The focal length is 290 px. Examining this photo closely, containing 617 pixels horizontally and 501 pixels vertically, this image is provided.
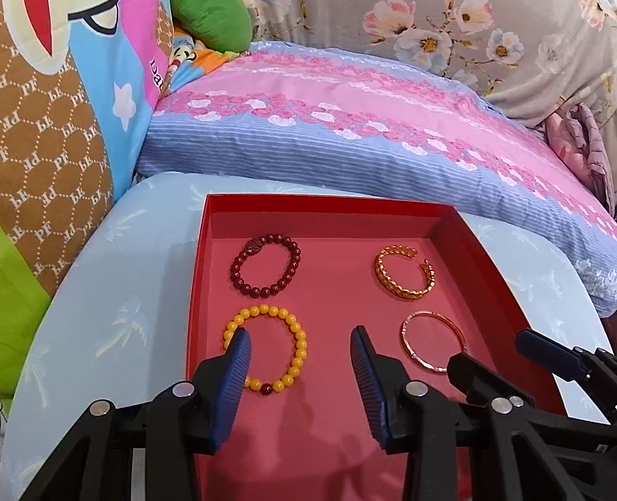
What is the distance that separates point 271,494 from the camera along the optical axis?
4.86 inches

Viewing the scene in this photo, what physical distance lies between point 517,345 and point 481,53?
3.794 feet

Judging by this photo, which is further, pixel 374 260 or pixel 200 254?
pixel 374 260

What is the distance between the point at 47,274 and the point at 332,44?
3.575ft

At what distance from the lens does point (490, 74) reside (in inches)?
33.28

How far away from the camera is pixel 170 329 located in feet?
0.618

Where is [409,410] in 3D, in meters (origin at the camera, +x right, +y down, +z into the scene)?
(0.029, 0.045, 0.070)

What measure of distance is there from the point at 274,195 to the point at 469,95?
3.209ft

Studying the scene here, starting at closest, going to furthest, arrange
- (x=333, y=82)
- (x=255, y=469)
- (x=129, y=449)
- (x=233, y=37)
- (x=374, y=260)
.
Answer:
(x=129, y=449), (x=255, y=469), (x=374, y=260), (x=333, y=82), (x=233, y=37)

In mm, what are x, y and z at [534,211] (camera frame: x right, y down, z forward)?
(386, -68, 387)

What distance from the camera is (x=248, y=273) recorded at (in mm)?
233

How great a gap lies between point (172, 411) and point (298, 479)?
0.387 ft

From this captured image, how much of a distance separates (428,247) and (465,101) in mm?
798

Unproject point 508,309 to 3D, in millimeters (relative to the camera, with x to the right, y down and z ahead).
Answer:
(166, 48, 199)

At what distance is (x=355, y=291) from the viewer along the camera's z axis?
0.239 metres

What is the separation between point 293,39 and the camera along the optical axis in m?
0.868

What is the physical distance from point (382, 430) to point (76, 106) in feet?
1.041

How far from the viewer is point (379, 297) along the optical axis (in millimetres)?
238

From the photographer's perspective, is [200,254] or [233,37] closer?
[200,254]

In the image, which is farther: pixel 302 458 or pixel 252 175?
pixel 252 175

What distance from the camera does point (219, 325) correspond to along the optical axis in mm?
196

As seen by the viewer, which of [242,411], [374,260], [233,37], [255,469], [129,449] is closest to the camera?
[129,449]

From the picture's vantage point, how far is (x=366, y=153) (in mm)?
362
